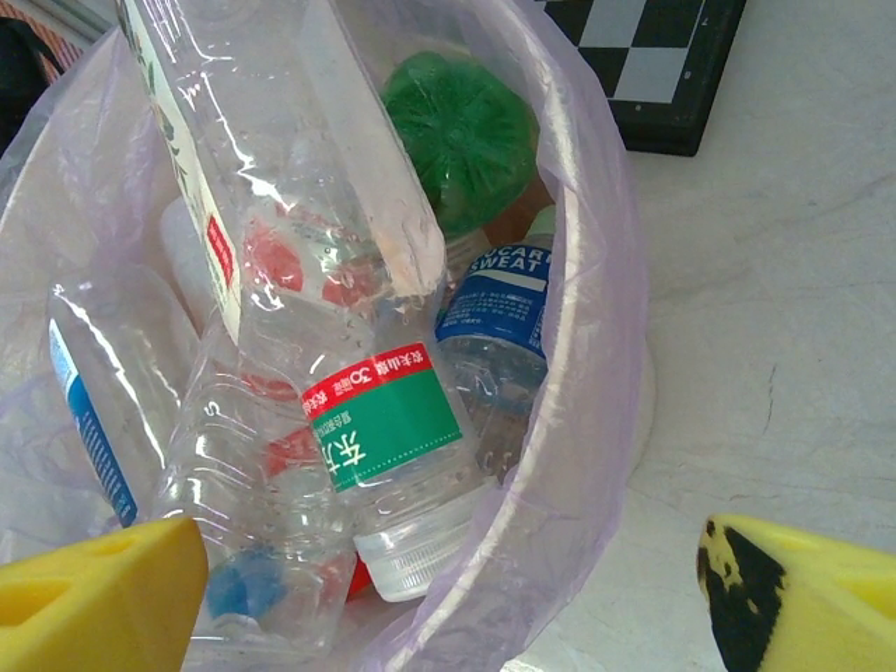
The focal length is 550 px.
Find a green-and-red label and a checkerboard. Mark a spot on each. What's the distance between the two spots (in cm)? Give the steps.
Green-and-red label: pixel (371, 420), depth ~ 13.5 cm
Checkerboard: pixel (651, 56), depth ~ 38.7 cm
Difference across the image ~ 27.6 cm
Depth difference = 38.7 - 13.5 = 25.2 cm
Distance = sqrt(difference across the image**2 + depth difference**2) = sqrt(27.6**2 + 25.2**2) = 37.4 cm
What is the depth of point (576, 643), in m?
0.373
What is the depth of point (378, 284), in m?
0.144
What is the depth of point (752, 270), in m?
0.368
